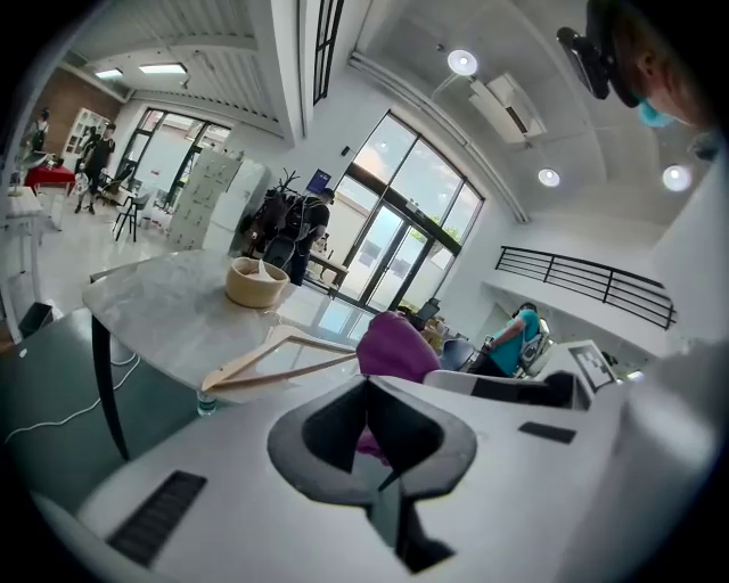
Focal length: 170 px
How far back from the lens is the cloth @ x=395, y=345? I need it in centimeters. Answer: Approximately 17.0 cm.
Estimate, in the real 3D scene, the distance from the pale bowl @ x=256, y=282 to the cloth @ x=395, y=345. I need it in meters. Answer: Approximately 0.402 m.
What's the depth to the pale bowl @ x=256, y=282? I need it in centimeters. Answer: Approximately 41.2 cm.
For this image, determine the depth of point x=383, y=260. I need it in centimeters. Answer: Approximately 394.0 cm.
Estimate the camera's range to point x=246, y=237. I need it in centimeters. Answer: Approximately 226.4 cm.
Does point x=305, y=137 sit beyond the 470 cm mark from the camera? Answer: No.
